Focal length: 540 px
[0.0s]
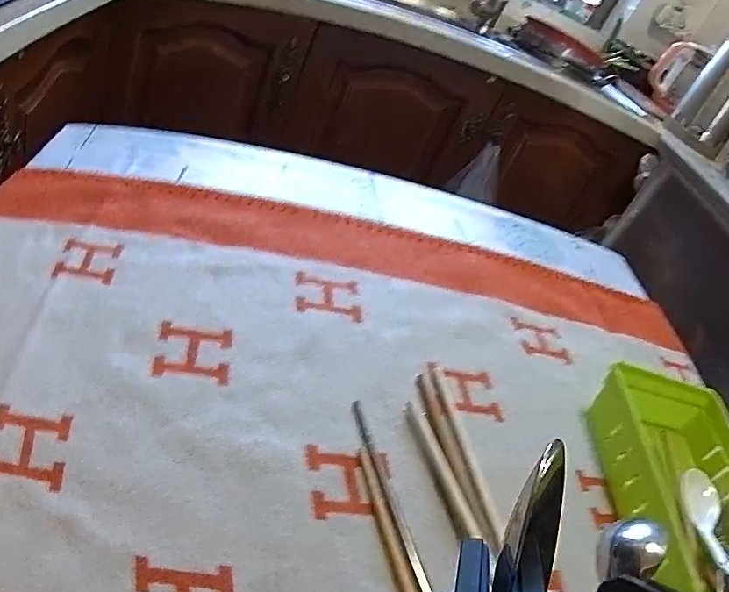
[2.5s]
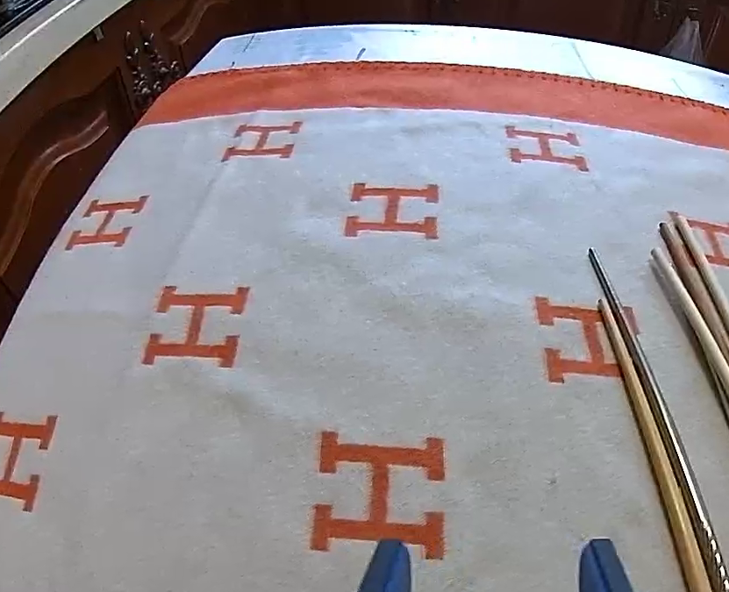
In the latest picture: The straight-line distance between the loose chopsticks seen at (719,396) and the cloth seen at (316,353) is 17.3 centimeters.
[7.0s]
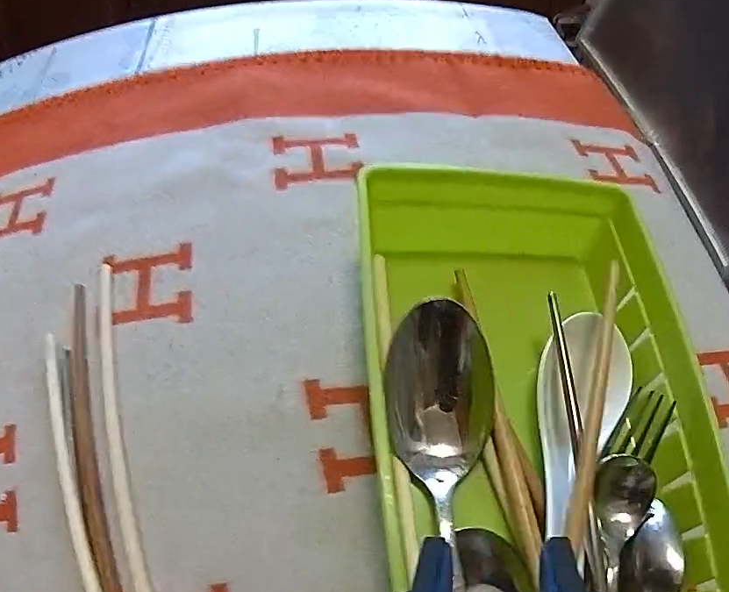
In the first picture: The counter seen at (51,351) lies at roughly 27.8 centimeters from the camera.
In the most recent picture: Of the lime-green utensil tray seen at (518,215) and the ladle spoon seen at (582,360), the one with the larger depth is the lime-green utensil tray.
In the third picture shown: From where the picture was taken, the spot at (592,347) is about 20.1 centimeters away.
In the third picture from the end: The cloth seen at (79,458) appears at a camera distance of 23.5 centimeters.
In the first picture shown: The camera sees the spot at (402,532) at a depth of 25.2 centimeters.
